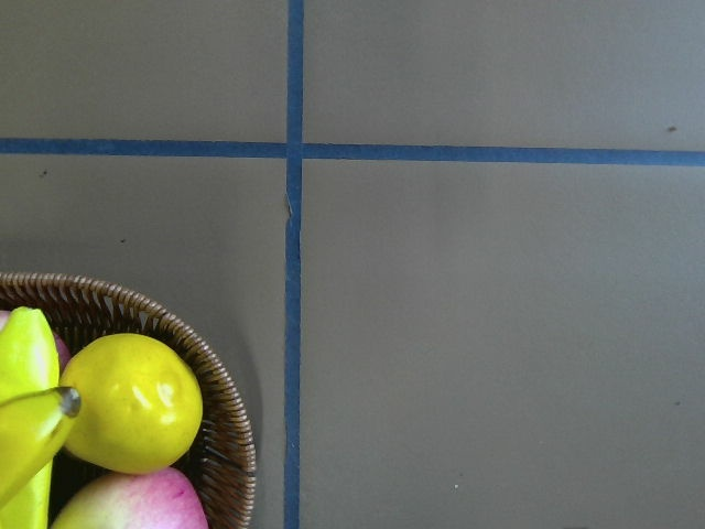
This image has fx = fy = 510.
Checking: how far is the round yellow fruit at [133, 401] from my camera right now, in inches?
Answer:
10.1 in.
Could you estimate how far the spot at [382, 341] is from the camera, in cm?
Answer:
I'd estimate 34.4 cm.
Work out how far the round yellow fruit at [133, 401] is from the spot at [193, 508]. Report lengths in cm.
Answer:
Roughly 7.7 cm in a straight line.
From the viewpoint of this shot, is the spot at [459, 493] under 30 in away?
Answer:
Yes
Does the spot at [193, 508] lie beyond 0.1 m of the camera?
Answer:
Yes
